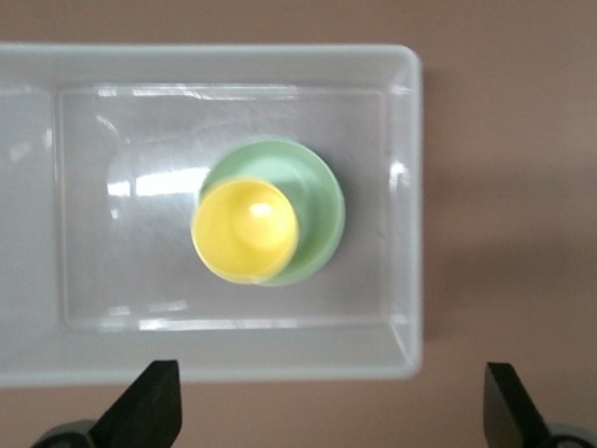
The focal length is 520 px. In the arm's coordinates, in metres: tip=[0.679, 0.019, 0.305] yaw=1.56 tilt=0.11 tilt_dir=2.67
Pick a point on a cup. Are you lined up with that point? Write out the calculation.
Cup: at (247, 228)
Spot straight below the gripper: (338, 269)
Error right in the image ≈ -0.065 m
Error up in the image ≈ 0.043 m
Image right, in the arm's axes = (cos(yaw), sin(yaw)) = (cos(1.56), sin(1.56)) = (0.011, 1.000)
Image up, in the arm's axes = (-sin(yaw), cos(yaw)) = (-1.000, 0.011)
Move = error right × image right + error up × image up = -0.065 × (0.011, 1.000) + 0.043 × (-1.000, 0.011) = (-0.044, -0.065) m
Target = tip + move = (0.679, 0.019) + (-0.044, -0.065) = (0.635, -0.046) m
Distance to move = √((-0.044)² + (-0.065)²) = 0.078 m
Lined up (within 0.02 m)? 0.078 ≥ 0.02, so no
